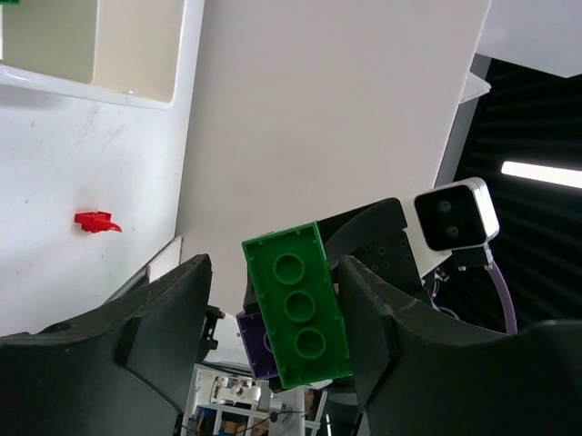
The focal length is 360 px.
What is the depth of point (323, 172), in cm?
76.9
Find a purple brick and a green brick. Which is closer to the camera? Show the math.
Purple brick: at (253, 331), depth ~ 15.7 cm
Green brick: at (287, 263), depth ~ 13.7 cm
Depths: 13.7 < 15.7
Closer to the camera: green brick
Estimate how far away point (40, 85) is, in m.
0.15
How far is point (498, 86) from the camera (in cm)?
320.0
